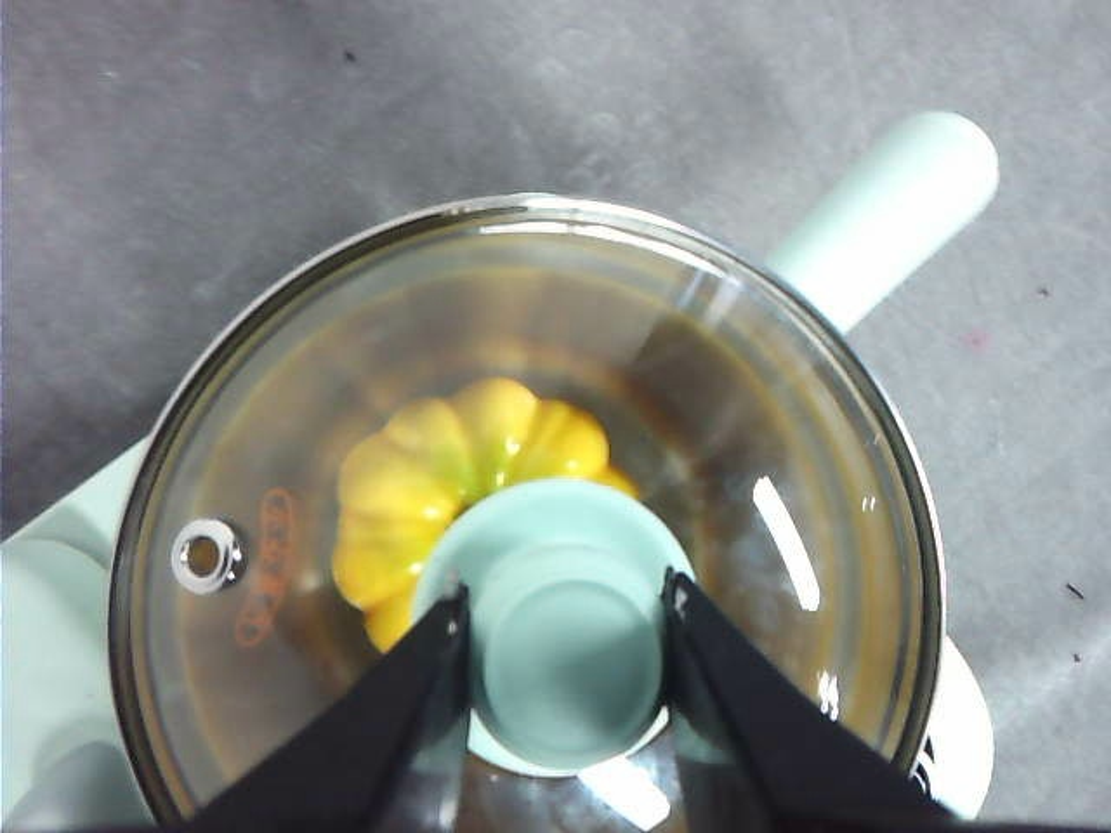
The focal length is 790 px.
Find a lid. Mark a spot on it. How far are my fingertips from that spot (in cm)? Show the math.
Where the fingertips would meet: at (574, 606), depth ≈ 12.3 cm
Lid: at (479, 347), depth ≈ 16.9 cm
Forward = object depth − fingertip depth = 16.9 − 12.3 = 4.6 cm
Right of the fingertips ≈ -2.0 cm
Down from the fingertips ≈ -4.5 cm
Distance = √(forward² + right² + down²) = √(4.6² + (-2.0)² + (-4.5)²) = 6.7 cm
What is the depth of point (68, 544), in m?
0.221
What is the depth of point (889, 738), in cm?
16.1
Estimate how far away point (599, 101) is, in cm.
31.1
